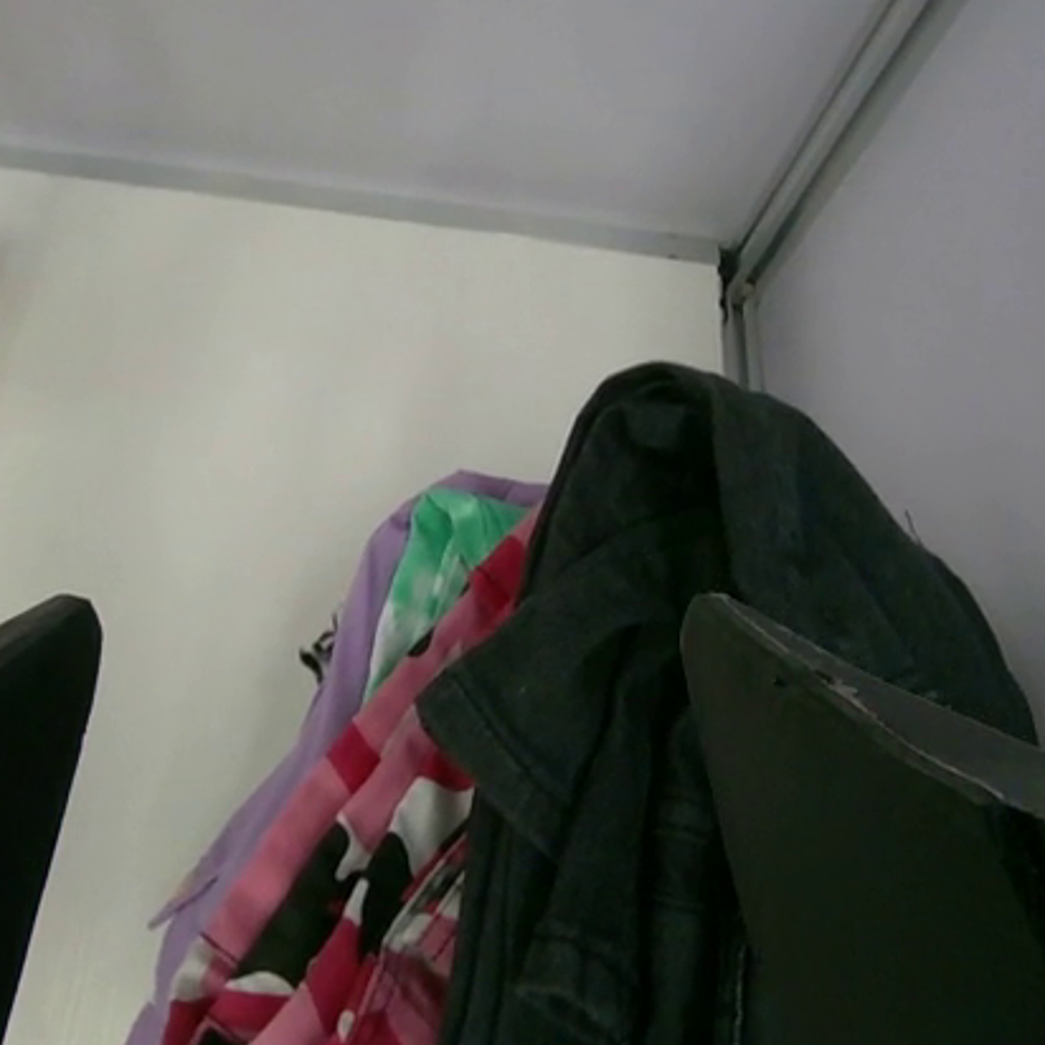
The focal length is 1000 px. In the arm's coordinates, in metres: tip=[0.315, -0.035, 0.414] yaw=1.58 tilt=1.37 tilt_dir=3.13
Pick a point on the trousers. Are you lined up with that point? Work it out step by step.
Trousers: pixel (617, 658)
Spot straight below the gripper: (330, 836)
Offset right in the image ≈ 0.082 m
Offset up in the image ≈ 0.044 m
Image right, in the arm's axes = (cos(yaw), sin(yaw)) = (cos(1.58), sin(1.58)) = (-0.009, 1.000)
Image up, in the arm's axes = (-sin(yaw), cos(yaw)) = (-1.000, -0.009)
Move = offset right × image right + offset up × image up = 0.082 × (-0.009, 1.000) + 0.044 × (-1.000, -0.009) = (-0.045, 0.082) m
Goal = tip + move = (0.315, -0.035) + (-0.045, 0.082) = (0.270, 0.047) m
Length of the move = √((-0.045)² + 0.082²) = 0.094 m
Lined up (within 0.02 m)? 0.094 ≥ 0.02, so no
